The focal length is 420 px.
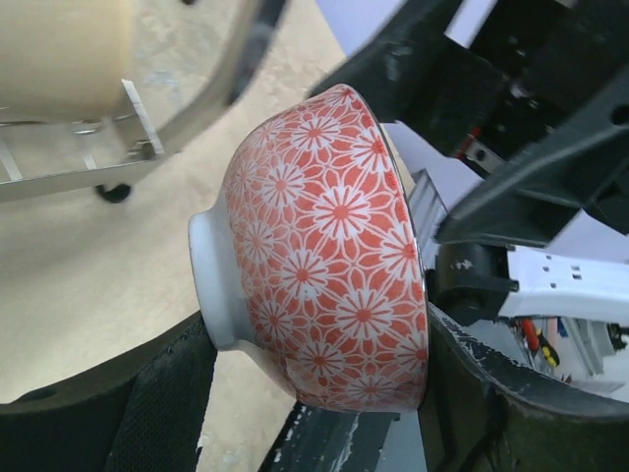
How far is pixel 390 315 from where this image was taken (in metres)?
0.099

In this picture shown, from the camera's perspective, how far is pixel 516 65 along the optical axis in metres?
0.203

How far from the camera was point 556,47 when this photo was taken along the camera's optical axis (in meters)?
0.180

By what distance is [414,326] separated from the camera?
9.9 centimetres

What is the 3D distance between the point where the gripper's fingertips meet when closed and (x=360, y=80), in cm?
10.5

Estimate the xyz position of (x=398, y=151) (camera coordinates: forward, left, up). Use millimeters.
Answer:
(699, -141, 140)

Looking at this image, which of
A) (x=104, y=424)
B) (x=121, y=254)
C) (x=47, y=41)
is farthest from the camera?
(x=121, y=254)

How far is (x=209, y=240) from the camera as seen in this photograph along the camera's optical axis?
0.397 feet

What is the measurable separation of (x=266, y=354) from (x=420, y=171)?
64.8 centimetres

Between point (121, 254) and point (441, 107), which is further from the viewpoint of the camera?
point (121, 254)

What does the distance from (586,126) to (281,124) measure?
4.39 inches

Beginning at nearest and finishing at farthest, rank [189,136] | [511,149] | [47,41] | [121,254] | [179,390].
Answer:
[179,390]
[47,41]
[511,149]
[189,136]
[121,254]

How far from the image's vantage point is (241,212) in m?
0.112

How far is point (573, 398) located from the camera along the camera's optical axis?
6.5cm

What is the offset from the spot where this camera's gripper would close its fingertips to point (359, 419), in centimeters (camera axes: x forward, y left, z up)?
(25.9, -4.1, -15.2)

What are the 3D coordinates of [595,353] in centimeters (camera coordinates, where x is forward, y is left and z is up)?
(122.4, -86.1, -36.0)

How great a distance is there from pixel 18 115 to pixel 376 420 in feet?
1.268

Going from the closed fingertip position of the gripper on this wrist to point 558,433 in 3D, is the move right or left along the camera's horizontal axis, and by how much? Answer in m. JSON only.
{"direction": "right", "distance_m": 0.027}

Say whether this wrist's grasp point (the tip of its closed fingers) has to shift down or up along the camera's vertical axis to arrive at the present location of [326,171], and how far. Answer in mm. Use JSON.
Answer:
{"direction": "up", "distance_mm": 42}

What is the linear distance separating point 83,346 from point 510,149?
26.9 centimetres

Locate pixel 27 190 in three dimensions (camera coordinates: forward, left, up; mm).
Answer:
(221, 144, 23)

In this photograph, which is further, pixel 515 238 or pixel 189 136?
pixel 189 136

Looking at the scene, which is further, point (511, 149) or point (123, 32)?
point (511, 149)

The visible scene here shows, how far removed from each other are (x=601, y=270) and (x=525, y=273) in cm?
7.9

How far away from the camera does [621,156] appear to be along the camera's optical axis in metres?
0.158

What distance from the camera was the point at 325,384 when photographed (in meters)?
0.111

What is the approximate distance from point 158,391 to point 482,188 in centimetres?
11.9
